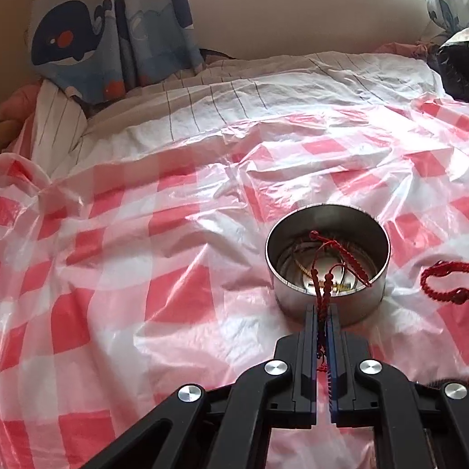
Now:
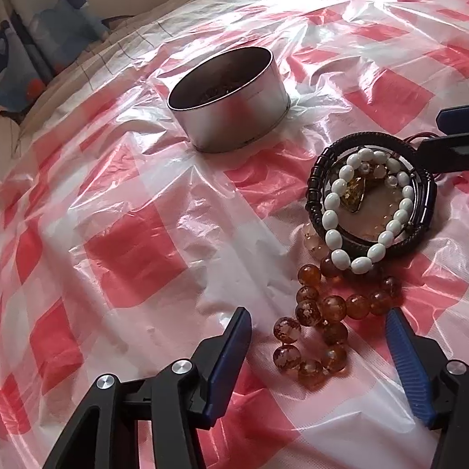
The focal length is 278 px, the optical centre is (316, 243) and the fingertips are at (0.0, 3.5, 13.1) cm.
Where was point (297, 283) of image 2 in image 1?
out of view
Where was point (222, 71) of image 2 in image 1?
[325, 220]
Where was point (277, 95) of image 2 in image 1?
[379, 286]
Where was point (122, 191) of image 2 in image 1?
[202, 350]
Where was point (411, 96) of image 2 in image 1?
out of view
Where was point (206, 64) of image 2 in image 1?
[312, 209]
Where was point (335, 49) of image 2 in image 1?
[437, 228]
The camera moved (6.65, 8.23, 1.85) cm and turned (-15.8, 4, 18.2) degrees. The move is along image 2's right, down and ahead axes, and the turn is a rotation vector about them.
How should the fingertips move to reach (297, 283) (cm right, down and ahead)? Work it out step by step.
Same point in image 1: out of view, so can't triangulate
Depth ≈ 13.7 cm
Right of the camera = (x - centre x) * depth / focal length = (297 - 316) * 13.7 / 278 = -0.9 cm
Down from the camera = (y - centre y) * depth / focal length = (283 - 243) * 13.7 / 278 = 2.0 cm
Offset = (right, down, depth) - fingertips = (-0.9, 2.0, 13.7) - (0.0, 3.5, 13.1) = (-0.9, -1.5, 0.6) cm
Between the fingers? maybe
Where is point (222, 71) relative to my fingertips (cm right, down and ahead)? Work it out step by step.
Same point in image 1: (325, 220)
Lens distortion: too large to triangulate
Depth ≈ 22.2 cm
Right of the camera ≈ -9.2 cm
Down from the camera ≈ -16.8 cm
Offset = (right, down, depth) - fingertips = (-9.2, -16.8, 22.2) - (0.0, 3.5, 13.1) = (-9.2, -20.3, 9.1) cm
Between the fingers? no
